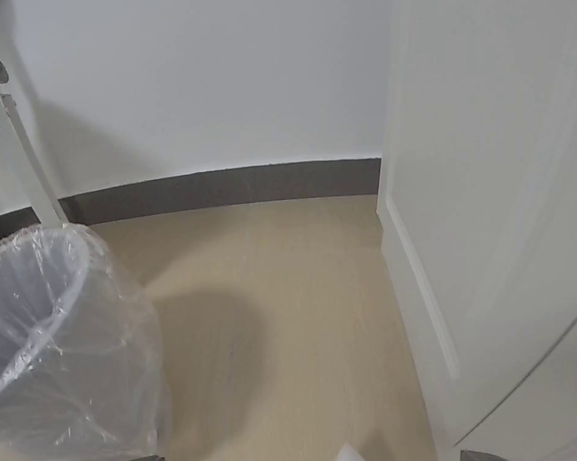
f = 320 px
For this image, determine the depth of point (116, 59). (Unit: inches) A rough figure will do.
About 22 in
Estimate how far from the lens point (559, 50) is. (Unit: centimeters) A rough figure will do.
About 11 cm
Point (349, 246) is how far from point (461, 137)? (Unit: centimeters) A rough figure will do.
About 39 cm
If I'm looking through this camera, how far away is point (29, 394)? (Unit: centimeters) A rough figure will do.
About 16 cm
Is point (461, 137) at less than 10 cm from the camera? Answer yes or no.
No
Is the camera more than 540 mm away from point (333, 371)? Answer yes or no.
No
